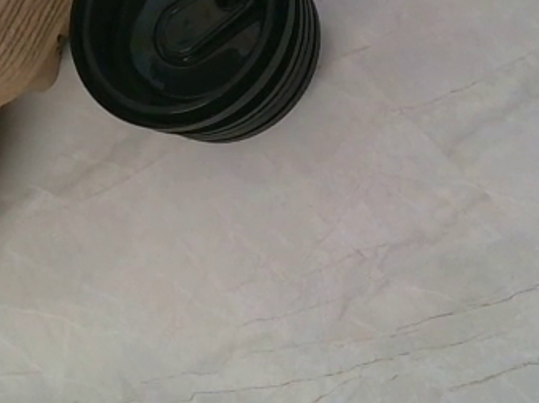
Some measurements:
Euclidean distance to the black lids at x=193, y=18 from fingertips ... 17.6 centimeters
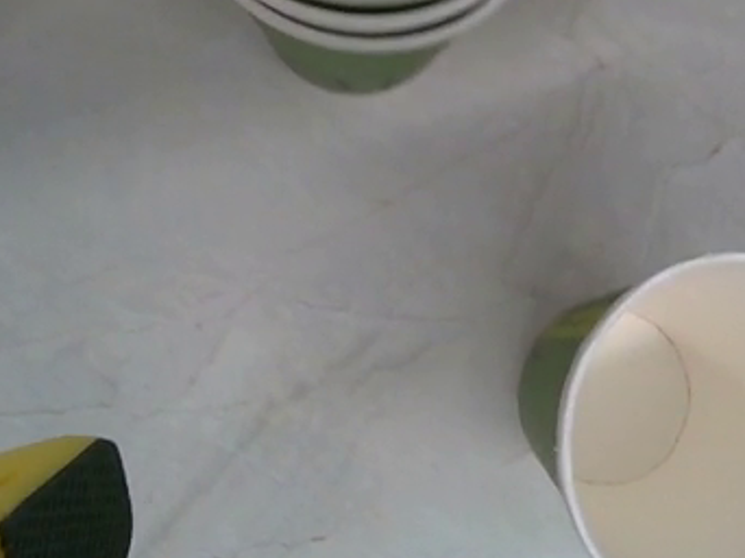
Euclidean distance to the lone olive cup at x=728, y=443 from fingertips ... 21.1 centimeters
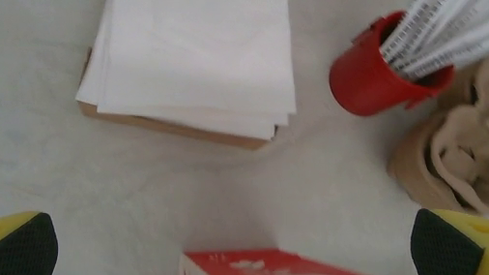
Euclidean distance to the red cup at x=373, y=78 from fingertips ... 36.8 centimeters
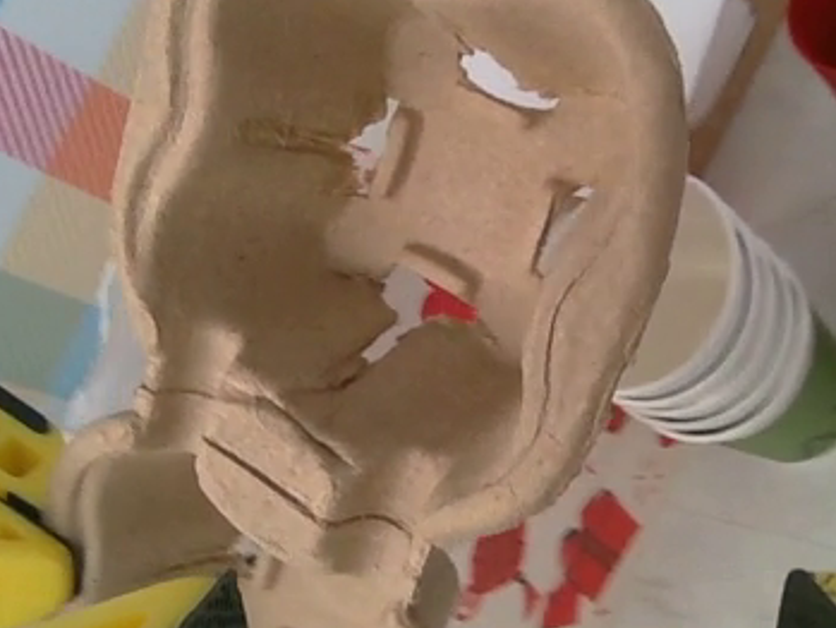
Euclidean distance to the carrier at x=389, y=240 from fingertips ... 11.3 centimeters
